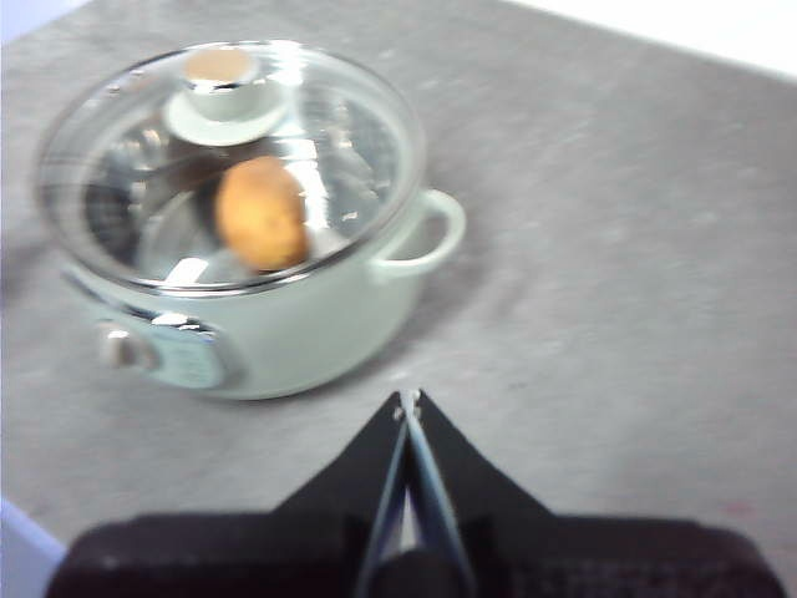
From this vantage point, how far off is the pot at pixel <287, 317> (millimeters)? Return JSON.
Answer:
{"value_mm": 321}
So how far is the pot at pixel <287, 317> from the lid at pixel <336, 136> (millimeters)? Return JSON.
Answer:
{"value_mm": 183}
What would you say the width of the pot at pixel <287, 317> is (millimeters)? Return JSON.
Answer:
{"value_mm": 230}
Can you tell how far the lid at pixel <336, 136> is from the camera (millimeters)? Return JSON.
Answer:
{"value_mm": 441}
